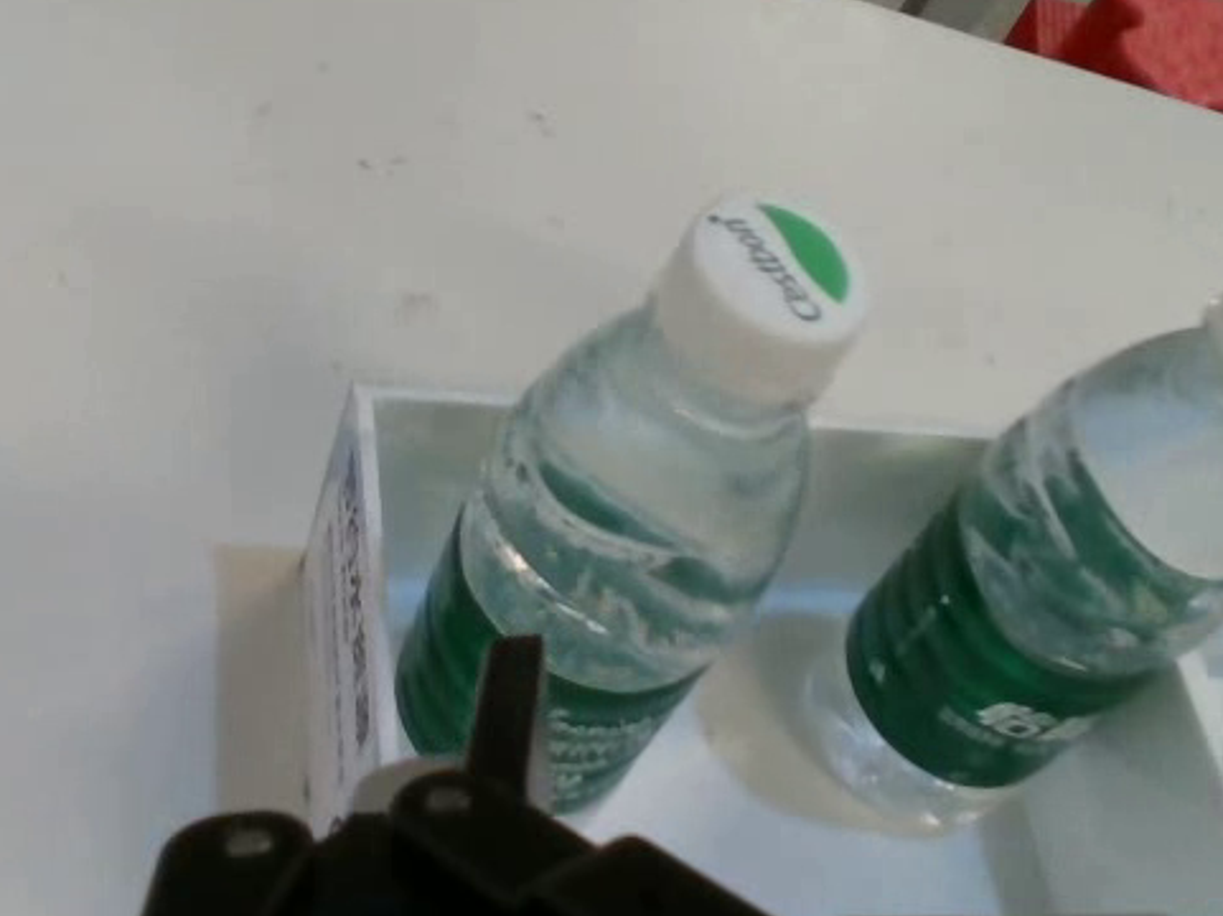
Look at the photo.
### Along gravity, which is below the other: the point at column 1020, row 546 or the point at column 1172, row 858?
the point at column 1172, row 858

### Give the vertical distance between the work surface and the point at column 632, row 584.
~128 millimetres

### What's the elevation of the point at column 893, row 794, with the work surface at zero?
~17 millimetres

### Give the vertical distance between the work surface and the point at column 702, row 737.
~0 millimetres

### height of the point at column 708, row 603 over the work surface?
~125 millimetres

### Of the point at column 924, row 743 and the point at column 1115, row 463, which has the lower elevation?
the point at column 924, row 743

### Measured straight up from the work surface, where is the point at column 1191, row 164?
~0 millimetres

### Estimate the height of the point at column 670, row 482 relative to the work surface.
~149 millimetres

